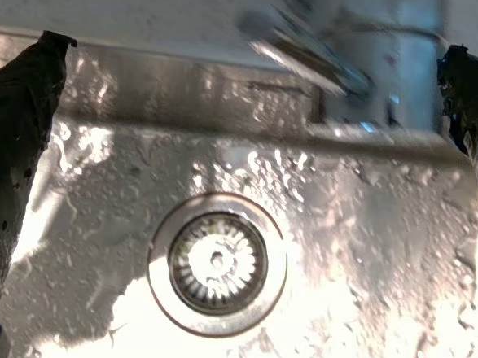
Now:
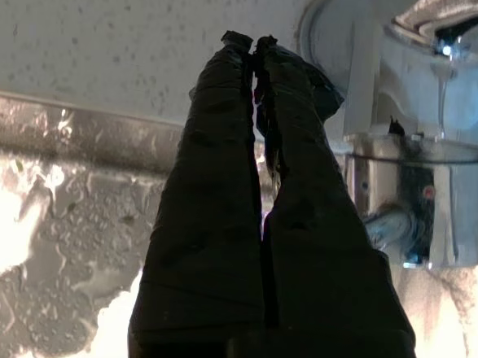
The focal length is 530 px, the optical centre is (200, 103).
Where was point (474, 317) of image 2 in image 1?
[473, 254]
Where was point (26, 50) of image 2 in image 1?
out of view
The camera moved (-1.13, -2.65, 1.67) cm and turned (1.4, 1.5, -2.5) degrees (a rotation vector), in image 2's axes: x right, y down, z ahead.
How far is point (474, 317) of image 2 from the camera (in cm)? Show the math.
In image 1: (473, 254)
Lens distortion: small
Corrected for the turn = (473, 254) rotated by (-1.4, -1.5, 2.5) degrees = (451, 277)
Disparity in y = 277 − 317 = -40 px
Pixels from centre = 277 − 103 = 174 px
Depth = (focal length × move down − pixels from centre × move ahead) / disparity = (530 × (-2.65) − 174 × 1.67) / (-40) = (-1404.5 − 290.58) / (-40) = -1695.08 / (-40) = 42.4 cm
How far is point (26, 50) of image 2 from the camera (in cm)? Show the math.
In image 1: out of view, so can't triangulate
Depth ≈ 21.0 cm
